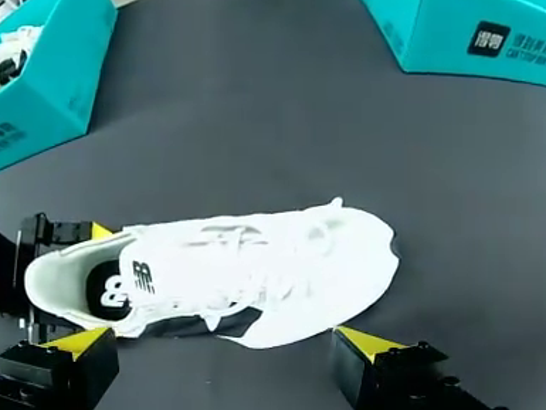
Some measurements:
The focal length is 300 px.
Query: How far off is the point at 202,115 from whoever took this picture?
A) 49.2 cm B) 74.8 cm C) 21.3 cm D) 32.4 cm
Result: D)
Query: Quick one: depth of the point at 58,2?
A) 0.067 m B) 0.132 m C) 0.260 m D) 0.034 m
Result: C)
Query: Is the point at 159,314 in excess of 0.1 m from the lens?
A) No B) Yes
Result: B)
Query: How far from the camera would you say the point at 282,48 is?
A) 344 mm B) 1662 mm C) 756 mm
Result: A)
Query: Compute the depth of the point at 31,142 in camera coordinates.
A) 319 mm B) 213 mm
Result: A)
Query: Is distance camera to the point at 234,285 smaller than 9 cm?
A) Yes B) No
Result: B)
